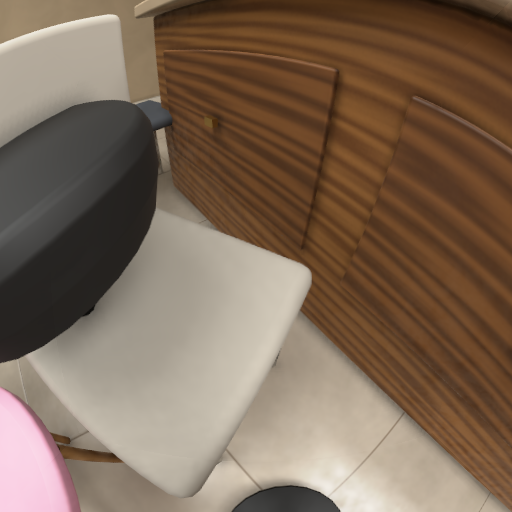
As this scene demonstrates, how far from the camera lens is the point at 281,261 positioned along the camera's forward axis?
0.464 m

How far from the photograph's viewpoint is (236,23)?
0.492 meters

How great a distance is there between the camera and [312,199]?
61.6 cm

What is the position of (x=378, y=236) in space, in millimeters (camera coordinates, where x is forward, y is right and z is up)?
(500, 253, 40)

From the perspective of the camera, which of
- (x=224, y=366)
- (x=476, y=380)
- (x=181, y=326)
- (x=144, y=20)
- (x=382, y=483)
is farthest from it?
(x=144, y=20)

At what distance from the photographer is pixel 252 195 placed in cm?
81.4

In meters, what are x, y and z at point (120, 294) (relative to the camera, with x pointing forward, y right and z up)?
(0.401, -0.230, -0.065)

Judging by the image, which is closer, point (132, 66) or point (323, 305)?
point (323, 305)

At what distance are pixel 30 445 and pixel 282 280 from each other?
0.521 meters

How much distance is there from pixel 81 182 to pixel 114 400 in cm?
29.7

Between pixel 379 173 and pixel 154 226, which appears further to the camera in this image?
pixel 154 226

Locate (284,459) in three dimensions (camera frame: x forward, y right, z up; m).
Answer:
(0.609, 0.084, -0.602)

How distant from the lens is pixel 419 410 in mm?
612

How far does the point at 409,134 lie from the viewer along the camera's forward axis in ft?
1.128

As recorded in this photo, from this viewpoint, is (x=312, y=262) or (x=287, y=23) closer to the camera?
(x=287, y=23)

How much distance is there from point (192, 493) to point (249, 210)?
818 millimetres

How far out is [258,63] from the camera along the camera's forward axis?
0.508 metres

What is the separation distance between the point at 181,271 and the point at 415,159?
1.451 feet

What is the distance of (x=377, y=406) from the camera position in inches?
28.03

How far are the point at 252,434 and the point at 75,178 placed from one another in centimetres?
79.5

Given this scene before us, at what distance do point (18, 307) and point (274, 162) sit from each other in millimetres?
637

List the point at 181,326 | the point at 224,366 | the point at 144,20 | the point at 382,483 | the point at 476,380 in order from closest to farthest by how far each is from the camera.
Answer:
the point at 224,366 → the point at 181,326 → the point at 476,380 → the point at 382,483 → the point at 144,20

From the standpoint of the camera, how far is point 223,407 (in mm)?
296
